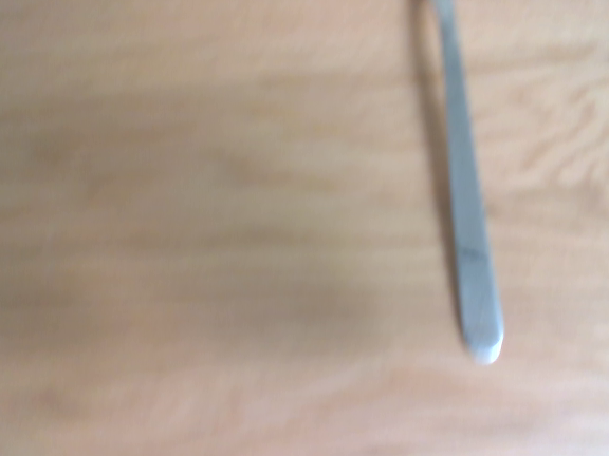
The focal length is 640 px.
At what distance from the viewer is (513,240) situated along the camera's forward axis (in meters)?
0.237

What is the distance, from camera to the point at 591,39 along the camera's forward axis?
0.760ft

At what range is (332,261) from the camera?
23.9 centimetres

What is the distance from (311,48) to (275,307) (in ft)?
0.315

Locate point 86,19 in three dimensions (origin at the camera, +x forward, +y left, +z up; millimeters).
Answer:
(234, 79, 76)

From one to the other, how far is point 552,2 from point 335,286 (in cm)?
12.8

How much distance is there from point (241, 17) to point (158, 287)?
104 millimetres

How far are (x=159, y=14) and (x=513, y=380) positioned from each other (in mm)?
185

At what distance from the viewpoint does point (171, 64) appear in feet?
0.761

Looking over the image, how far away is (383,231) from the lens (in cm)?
23.9

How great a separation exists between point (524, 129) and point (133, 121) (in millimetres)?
144

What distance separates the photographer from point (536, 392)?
0.770ft

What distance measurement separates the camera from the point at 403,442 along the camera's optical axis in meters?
0.234

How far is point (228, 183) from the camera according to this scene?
241 millimetres

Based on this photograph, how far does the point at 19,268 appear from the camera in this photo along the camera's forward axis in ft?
0.792

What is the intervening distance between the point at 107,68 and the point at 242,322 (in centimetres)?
10.5

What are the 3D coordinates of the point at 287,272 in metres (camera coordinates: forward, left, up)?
(0.239, 0.007, -0.017)

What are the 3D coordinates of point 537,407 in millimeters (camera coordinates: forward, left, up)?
(234, -84, -65)
